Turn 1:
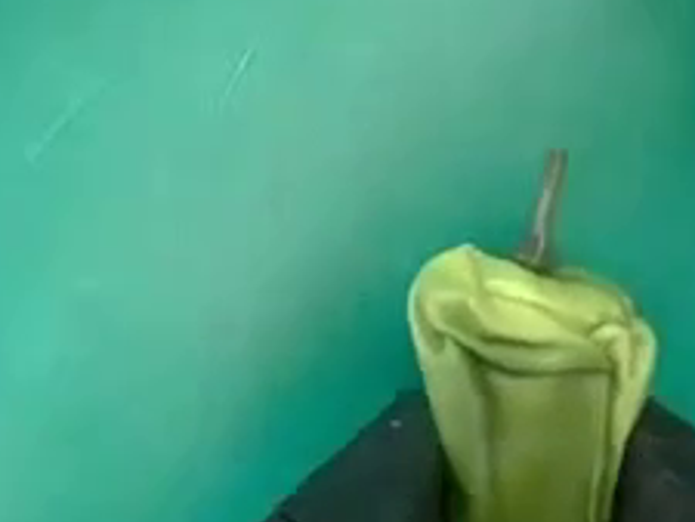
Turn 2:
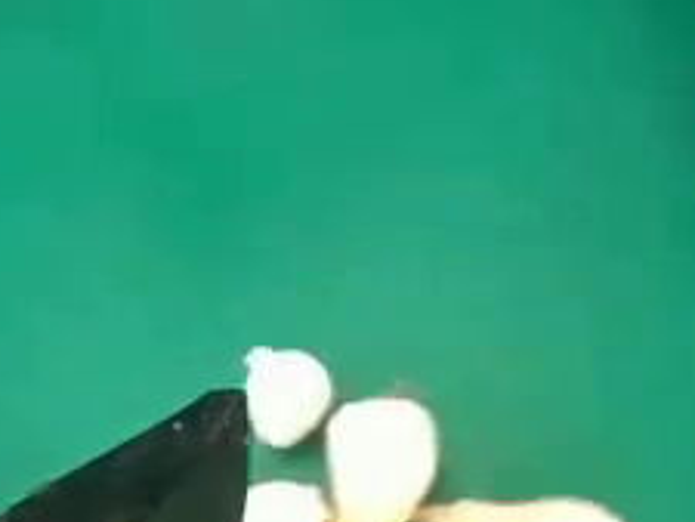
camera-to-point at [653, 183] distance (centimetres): 40.2
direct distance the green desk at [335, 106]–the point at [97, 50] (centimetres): 11.9
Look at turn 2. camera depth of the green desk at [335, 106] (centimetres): 44.0
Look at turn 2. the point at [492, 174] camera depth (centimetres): 41.1
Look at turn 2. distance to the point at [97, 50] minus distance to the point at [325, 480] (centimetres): 13.4
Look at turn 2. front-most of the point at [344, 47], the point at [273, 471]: point at [273, 471]
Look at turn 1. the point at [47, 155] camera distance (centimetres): 12.9
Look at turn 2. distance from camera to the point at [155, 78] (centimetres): 45.8
